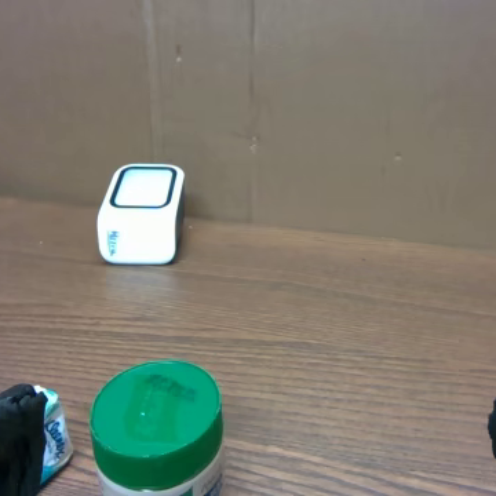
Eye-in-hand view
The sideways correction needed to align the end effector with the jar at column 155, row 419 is 6.0 centimeters left.
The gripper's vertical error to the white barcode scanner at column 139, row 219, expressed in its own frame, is 11.2 centimeters down.
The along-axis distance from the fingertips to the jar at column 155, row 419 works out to 8.7 centimeters.
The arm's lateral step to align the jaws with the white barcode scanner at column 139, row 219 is 16.1 centimeters left.
